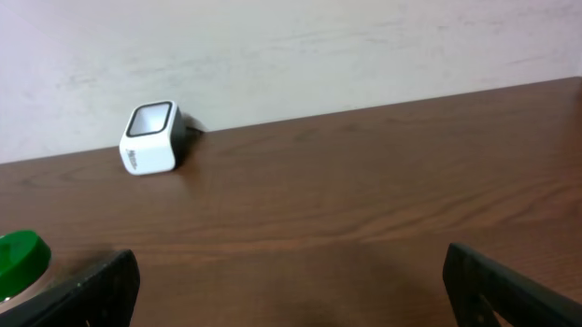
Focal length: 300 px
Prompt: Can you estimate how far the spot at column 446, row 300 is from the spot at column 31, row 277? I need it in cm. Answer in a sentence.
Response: In the real scene, the spot at column 31, row 277 and the spot at column 446, row 300 are separated by 34 cm, point to point.

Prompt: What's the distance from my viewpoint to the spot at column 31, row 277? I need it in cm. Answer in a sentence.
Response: The camera is separated from the spot at column 31, row 277 by 24 cm.

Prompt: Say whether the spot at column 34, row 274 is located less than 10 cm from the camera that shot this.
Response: No

